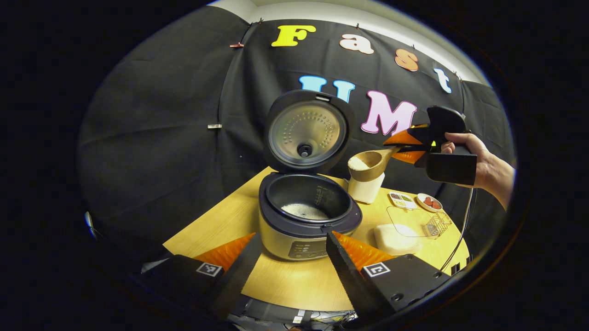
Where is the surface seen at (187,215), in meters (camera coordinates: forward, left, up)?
(0.701, 0.693, -0.338)

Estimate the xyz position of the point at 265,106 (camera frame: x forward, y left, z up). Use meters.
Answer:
(0.825, 0.187, 0.435)

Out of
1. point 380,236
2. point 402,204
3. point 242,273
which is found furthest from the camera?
point 402,204

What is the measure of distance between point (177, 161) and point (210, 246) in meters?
0.595

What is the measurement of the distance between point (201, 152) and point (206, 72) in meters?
0.569

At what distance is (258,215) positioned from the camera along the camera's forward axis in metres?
0.447

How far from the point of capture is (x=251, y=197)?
0.536m

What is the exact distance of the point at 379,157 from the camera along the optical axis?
275 millimetres

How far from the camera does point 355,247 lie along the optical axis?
0.103 m

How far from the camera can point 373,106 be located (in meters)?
0.717

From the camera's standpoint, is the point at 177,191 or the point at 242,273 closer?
the point at 242,273

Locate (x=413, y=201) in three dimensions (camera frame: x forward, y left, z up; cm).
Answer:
(61.6, -66.6, -20.9)

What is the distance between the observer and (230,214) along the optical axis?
1.393ft

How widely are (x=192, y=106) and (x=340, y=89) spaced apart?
85.3 cm

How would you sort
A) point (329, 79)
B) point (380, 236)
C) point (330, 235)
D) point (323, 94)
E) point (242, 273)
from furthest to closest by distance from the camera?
point (329, 79)
point (380, 236)
point (323, 94)
point (330, 235)
point (242, 273)

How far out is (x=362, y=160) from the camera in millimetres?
307

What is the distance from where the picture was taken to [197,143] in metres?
0.709

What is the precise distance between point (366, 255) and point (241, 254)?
10.0cm

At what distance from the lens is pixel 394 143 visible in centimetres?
27.1

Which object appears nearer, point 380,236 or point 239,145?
point 380,236

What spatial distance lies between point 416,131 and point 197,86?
0.958m

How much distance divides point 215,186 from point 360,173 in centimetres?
97.7

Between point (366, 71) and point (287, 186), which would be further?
point (366, 71)
